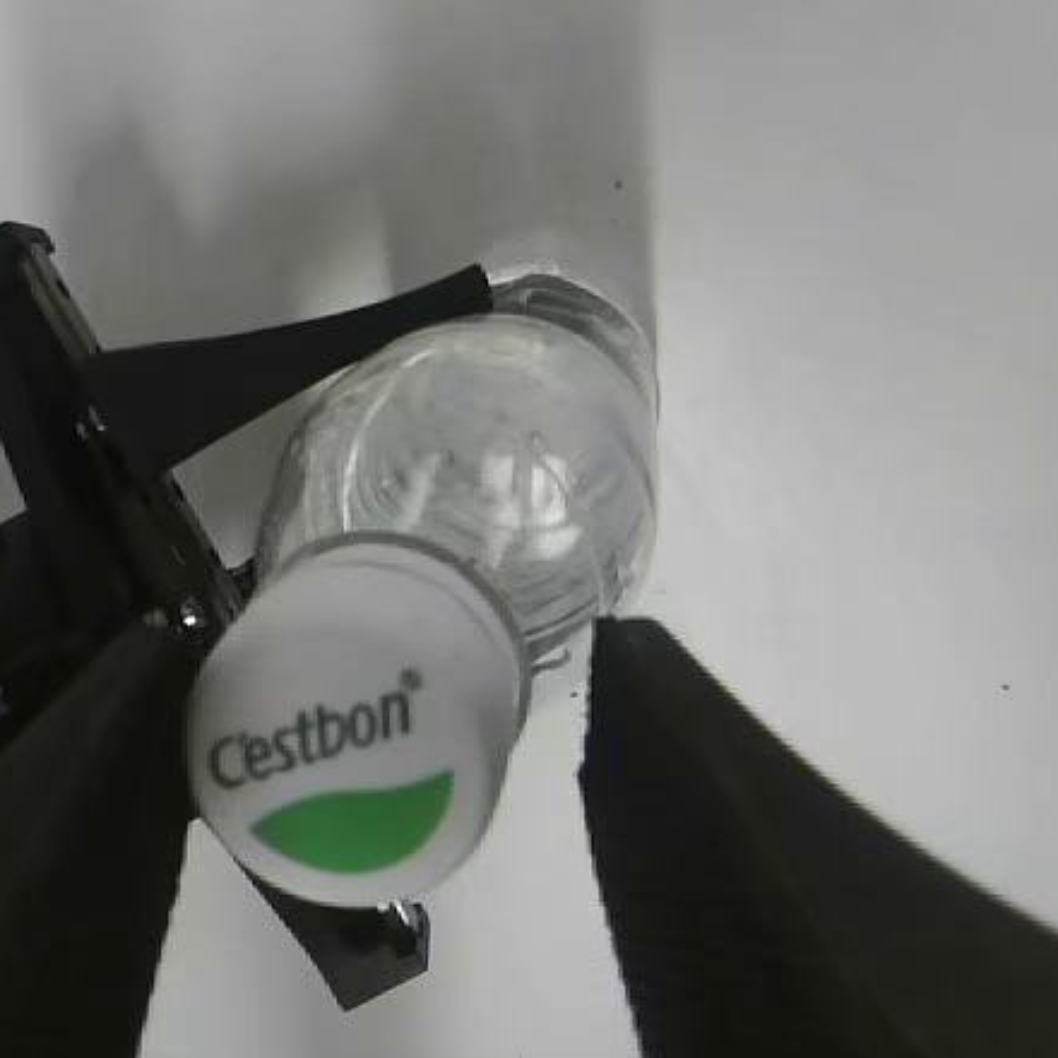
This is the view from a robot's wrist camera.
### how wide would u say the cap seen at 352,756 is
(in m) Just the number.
0.032

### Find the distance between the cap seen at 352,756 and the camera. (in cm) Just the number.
11.7

